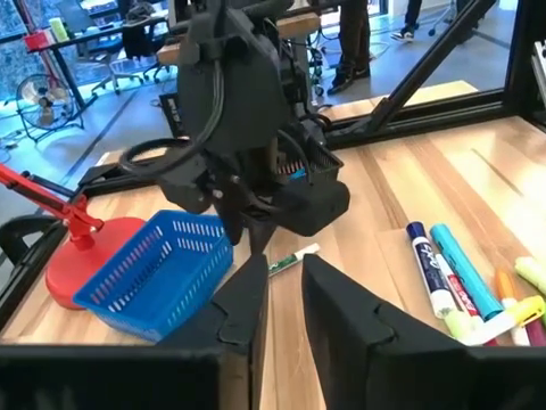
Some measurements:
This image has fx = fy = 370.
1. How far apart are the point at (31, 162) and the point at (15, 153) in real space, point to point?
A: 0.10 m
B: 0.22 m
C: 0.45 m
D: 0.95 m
C
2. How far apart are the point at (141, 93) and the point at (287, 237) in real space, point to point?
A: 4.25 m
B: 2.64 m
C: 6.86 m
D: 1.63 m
A
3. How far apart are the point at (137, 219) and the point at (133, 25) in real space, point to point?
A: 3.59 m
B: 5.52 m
A
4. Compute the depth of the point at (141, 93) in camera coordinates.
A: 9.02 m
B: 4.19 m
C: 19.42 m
B
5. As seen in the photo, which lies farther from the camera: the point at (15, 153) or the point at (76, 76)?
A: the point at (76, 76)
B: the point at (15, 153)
A
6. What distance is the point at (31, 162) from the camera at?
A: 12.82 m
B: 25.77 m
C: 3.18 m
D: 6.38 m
C
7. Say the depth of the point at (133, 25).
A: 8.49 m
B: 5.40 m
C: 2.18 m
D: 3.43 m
D
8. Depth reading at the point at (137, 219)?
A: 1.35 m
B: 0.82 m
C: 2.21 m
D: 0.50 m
D
